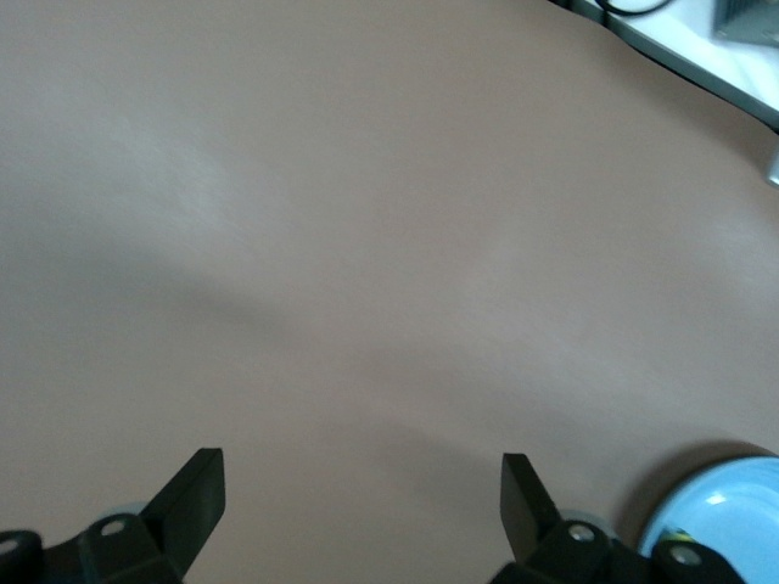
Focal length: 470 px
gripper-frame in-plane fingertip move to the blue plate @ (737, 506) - 28.6 centimetres right, then 12.4 centimetres down.
